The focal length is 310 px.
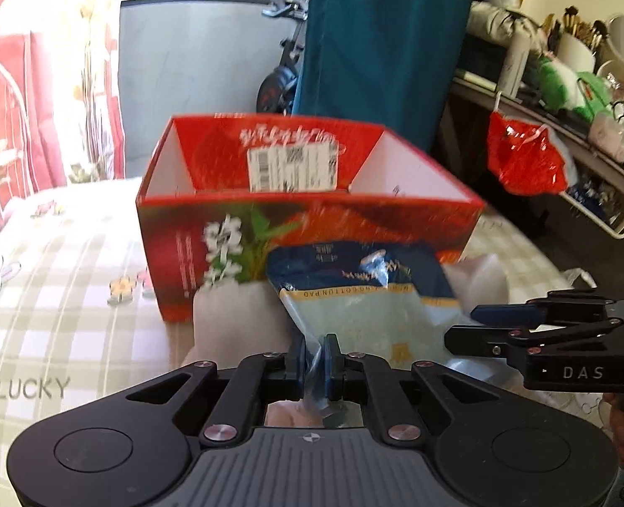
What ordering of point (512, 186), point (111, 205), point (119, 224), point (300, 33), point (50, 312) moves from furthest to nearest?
point (300, 33) > point (512, 186) > point (111, 205) > point (119, 224) > point (50, 312)

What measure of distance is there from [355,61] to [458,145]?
0.497m

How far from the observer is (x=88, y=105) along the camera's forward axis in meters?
0.581

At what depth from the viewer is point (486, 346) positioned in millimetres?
155

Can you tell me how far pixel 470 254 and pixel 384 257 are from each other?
292 millimetres

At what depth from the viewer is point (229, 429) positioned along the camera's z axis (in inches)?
2.32

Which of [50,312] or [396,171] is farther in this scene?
[396,171]

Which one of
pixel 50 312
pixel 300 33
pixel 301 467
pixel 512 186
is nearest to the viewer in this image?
pixel 301 467

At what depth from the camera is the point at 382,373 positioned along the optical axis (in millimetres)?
88

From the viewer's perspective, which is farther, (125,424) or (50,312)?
(50,312)

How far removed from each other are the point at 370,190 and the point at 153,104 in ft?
5.724

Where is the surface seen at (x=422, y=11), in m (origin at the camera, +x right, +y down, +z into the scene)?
(0.179, -0.402, 0.378)

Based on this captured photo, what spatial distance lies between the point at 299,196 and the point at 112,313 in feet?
0.688

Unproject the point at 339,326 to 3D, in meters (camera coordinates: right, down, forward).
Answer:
(0.015, 0.039, 0.164)

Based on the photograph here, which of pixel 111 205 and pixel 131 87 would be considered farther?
pixel 131 87

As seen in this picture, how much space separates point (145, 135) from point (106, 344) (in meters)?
1.847

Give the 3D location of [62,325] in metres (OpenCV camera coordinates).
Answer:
(-0.242, 0.067, 0.225)

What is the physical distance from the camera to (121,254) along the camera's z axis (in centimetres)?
31.8

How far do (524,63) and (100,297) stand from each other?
30.96 inches

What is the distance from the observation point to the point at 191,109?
5.612ft

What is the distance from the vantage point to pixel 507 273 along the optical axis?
0.409 m

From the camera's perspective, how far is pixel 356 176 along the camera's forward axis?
46.4 cm

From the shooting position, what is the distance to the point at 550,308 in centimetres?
16.9
